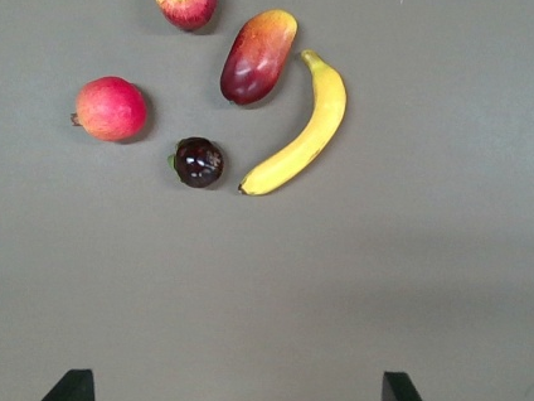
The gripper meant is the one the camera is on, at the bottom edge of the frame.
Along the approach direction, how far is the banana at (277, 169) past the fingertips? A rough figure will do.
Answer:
approximately 43cm
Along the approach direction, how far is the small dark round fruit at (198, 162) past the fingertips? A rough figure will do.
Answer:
approximately 42cm
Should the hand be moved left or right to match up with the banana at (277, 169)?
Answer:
right
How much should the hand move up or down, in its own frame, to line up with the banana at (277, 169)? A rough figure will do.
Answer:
up by 8cm
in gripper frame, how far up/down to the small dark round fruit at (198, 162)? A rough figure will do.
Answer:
up by 8cm
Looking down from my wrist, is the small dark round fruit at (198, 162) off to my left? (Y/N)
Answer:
Y
